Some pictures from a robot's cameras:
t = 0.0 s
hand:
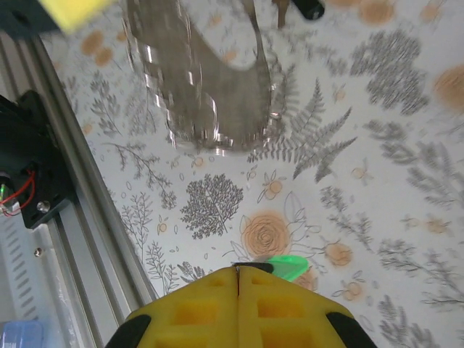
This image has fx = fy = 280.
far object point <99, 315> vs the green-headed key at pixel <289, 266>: point <99, 315>
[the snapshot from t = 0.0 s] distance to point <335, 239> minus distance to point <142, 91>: -114 millimeters
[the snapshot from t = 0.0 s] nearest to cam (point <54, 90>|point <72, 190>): point <72, 190>
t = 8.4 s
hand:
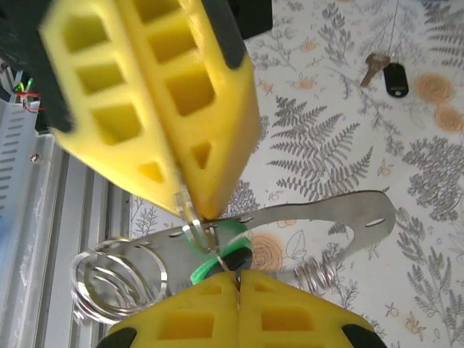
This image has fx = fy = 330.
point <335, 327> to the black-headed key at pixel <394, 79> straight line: 347 millimeters
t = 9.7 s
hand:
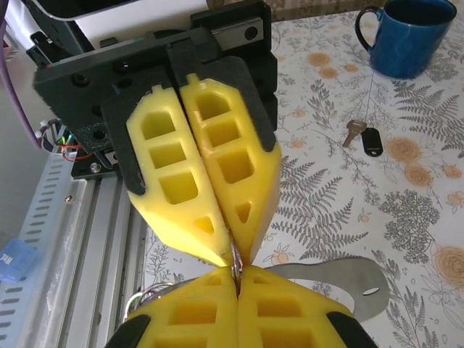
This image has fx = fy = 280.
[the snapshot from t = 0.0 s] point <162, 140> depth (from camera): 301 millimeters
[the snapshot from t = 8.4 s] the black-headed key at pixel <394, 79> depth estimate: 346 millimeters
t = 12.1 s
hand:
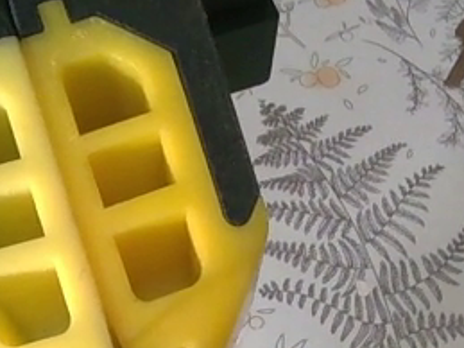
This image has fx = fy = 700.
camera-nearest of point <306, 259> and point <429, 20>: point <306, 259>
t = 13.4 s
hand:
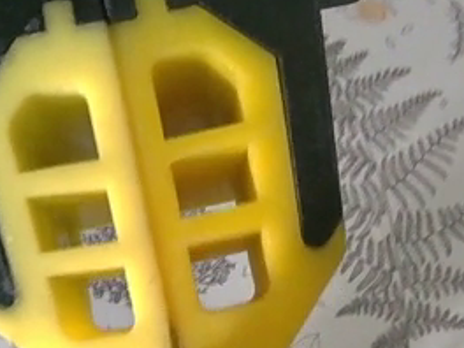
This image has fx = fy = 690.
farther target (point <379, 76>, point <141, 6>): point <379, 76>
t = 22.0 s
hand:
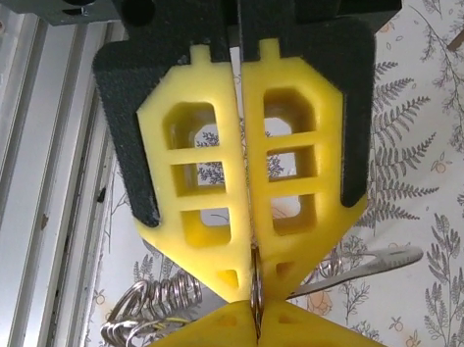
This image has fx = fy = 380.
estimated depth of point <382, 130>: 286 millimeters
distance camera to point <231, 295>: 92 millimeters
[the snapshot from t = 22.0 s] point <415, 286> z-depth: 261 millimeters
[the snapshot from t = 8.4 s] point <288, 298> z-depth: 75 millimeters
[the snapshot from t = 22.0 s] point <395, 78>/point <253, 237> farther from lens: point <395, 78>
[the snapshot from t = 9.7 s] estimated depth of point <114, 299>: 283 millimeters
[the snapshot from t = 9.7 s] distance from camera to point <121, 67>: 107 millimeters
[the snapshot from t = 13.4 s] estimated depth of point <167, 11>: 88 millimeters
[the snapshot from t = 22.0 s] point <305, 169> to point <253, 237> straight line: 20 millimeters
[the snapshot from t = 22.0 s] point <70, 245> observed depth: 267 millimeters
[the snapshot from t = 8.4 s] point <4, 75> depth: 410 millimeters
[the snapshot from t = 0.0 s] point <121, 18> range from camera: 363 millimeters
